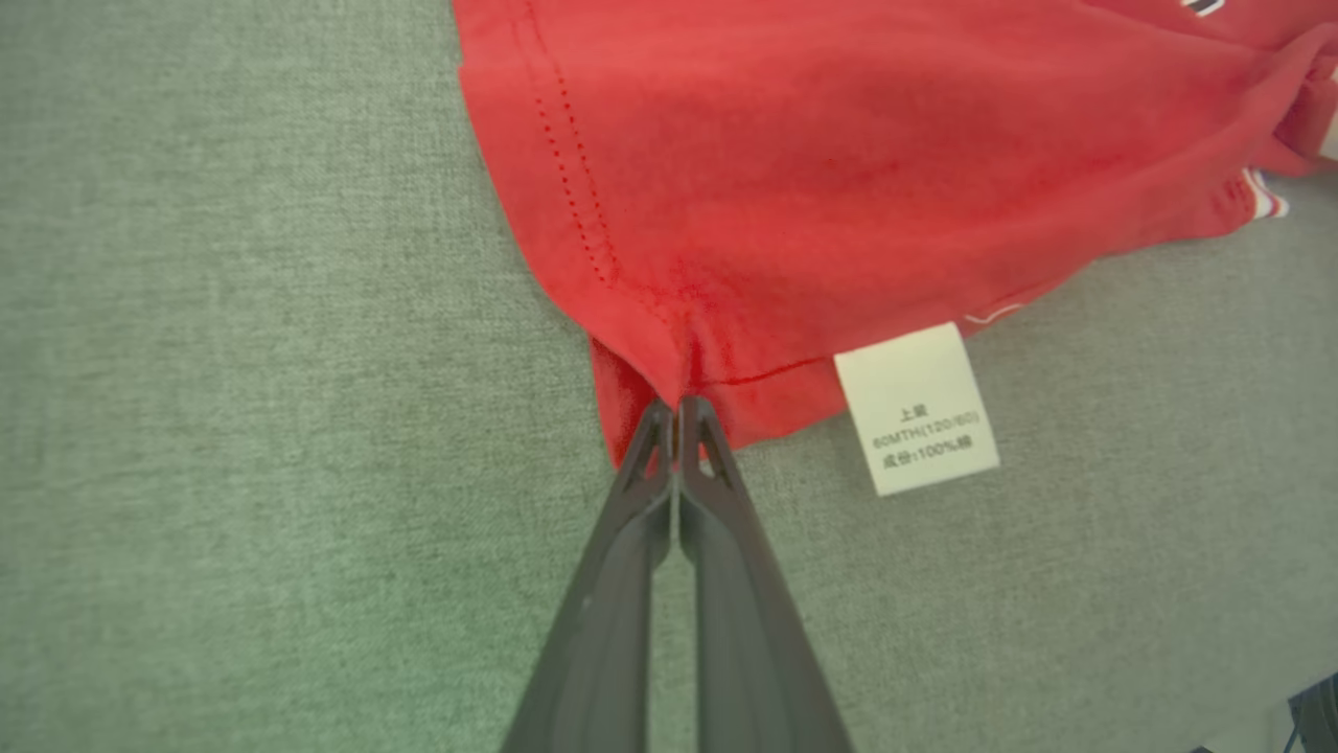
Which way does the white printed care label need to move, left or right, to be horizontally centred in the photo?
a) left
b) right
a
the spot where the red garment located at x=806, y=176 is: what camera-relative move (left/right, up/down, forward/back) gets the white printed care label located at x=907, y=380 there?
a) 2.0 centimetres to the left, 4.8 centimetres down and 0.8 centimetres forward
b) 2.0 centimetres to the left, 4.8 centimetres up and 0.8 centimetres forward
c) 2.0 centimetres to the right, 4.8 centimetres up and 0.8 centimetres forward
d) 2.0 centimetres to the right, 4.8 centimetres down and 0.8 centimetres forward
b
Is the white printed care label wider than what fits between fingers that open to 1 centimetre?
a) No
b) Yes
b
